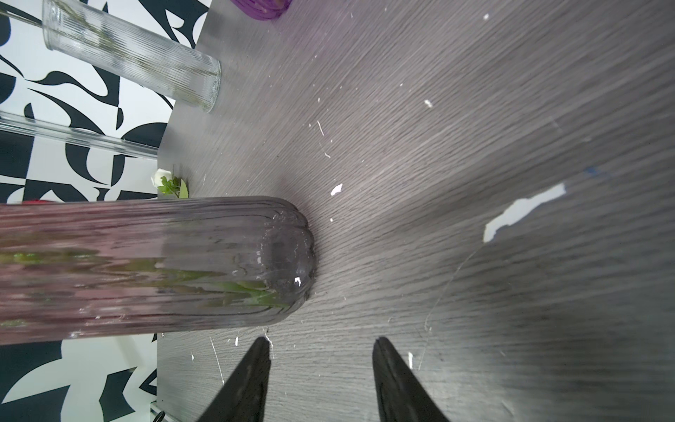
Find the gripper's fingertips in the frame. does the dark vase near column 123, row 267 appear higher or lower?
In the frame, the dark vase near column 123, row 267 appears higher than the gripper's fingertips.
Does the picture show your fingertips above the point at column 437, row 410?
Yes.
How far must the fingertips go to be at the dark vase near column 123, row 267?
13.0 cm from the fingertips.
